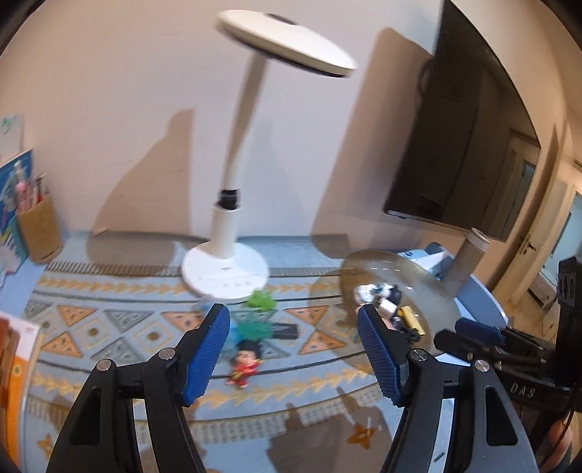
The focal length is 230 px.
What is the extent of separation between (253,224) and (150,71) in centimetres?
37.5

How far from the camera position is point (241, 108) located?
294mm

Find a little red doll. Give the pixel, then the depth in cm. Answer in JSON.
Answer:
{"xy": [245, 364], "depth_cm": 24.9}

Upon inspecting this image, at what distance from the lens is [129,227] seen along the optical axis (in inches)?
15.78

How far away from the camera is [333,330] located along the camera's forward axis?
0.359 metres

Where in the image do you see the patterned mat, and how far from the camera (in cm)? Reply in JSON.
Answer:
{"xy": [134, 331], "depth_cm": 25.3}

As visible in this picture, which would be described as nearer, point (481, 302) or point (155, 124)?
point (155, 124)

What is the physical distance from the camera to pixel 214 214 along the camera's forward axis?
1.246 feet

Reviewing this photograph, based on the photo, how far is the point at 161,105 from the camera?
0.308 metres

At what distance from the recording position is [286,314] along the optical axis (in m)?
0.365

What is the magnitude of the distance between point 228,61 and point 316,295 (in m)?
0.449

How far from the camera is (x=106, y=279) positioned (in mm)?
304

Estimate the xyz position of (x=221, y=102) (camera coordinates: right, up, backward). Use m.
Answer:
(-0.118, 0.230, -0.341)

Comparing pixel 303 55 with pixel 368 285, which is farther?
pixel 368 285

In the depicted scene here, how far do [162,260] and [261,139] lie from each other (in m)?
0.290

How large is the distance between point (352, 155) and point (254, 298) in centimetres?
34.9

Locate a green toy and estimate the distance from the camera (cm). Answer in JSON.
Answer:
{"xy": [261, 300], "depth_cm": 35.8}

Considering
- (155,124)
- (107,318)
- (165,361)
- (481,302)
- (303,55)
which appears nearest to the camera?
(165,361)

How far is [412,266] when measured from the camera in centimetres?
47.9

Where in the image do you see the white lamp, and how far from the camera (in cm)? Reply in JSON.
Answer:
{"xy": [226, 272], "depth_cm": 38.9}

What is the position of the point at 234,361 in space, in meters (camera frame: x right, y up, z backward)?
(-0.076, -0.163, -0.270)

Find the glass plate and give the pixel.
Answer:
(430, 285)

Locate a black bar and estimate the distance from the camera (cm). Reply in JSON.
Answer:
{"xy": [284, 329], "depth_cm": 32.4}
